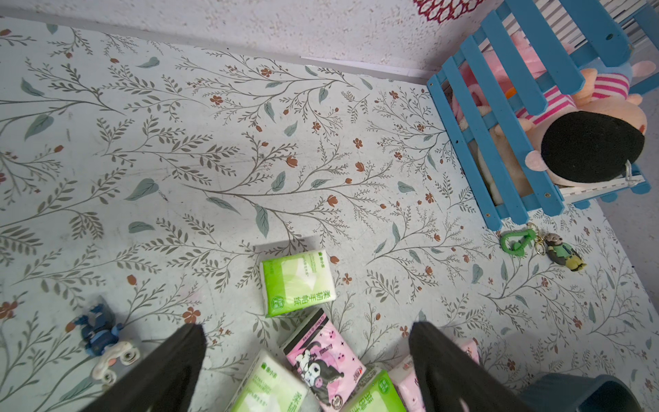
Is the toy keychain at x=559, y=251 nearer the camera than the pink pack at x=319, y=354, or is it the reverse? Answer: the pink pack
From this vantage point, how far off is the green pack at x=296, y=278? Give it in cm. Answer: 24.5 cm
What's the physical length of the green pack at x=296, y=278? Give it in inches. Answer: 3.0 in
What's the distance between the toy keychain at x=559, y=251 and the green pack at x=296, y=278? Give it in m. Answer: 0.484 m
